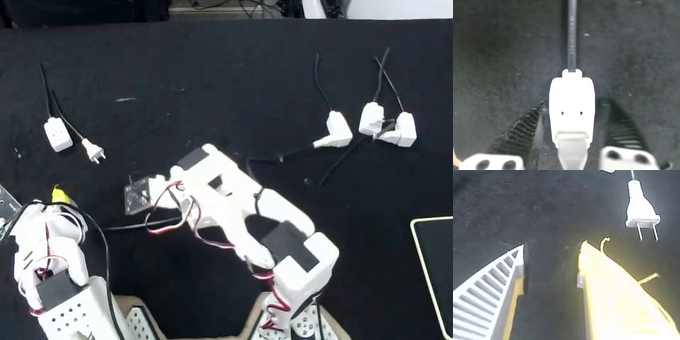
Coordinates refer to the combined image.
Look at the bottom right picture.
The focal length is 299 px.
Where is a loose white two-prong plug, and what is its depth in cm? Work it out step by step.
Location: (642, 209)
Opposite edges: (627, 209), (654, 210)
Size in the image = √((654 − 627)² + (210 − 209)²) = 27 px
True size ≈ 2.0 cm
Distance = focal length × true size / size in the image = 299 × 2.0 / 27 = 22.1 cm
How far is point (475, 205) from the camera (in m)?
0.203
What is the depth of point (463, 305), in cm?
9.4
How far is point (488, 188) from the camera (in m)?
0.211
